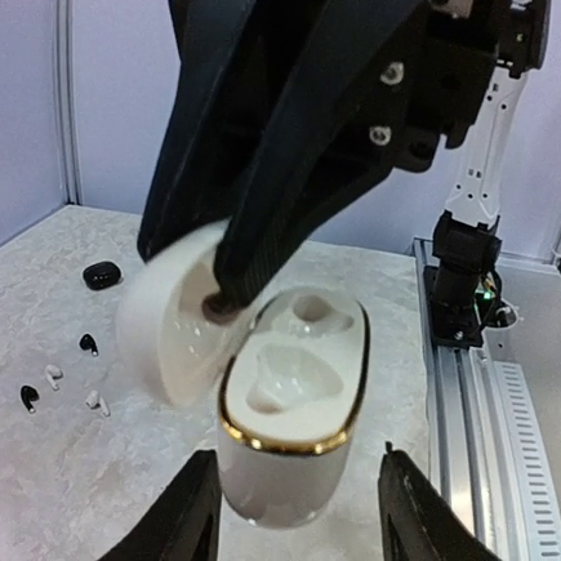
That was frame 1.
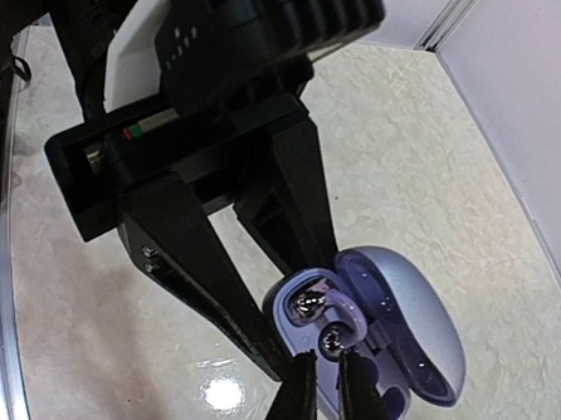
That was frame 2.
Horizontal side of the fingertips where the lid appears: right
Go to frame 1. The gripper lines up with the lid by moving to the left.
